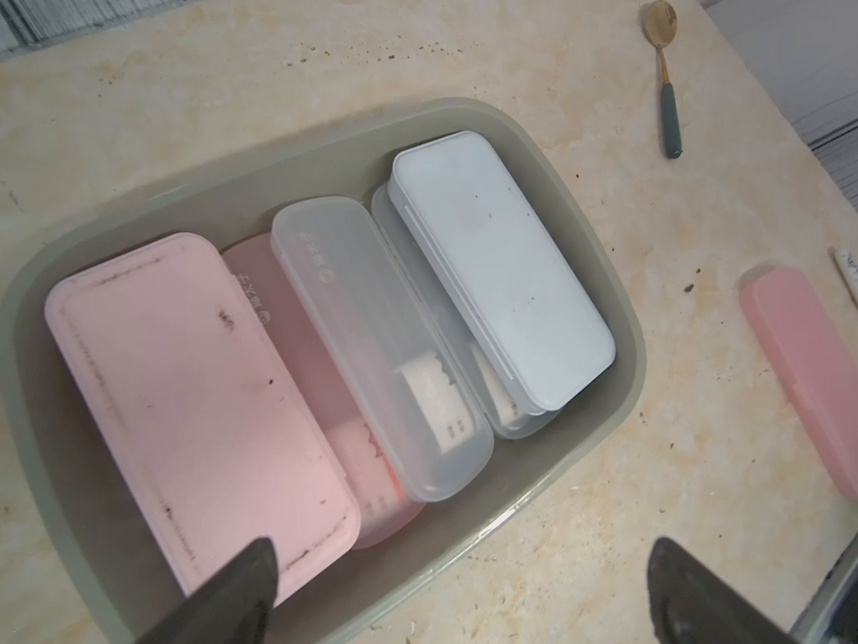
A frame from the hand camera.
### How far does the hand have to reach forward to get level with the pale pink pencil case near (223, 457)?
9.1 centimetres

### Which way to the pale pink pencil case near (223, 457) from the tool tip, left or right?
Left

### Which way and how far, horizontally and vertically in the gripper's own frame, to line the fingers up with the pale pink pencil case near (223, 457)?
Left 12.3 centimetres / down 6.1 centimetres

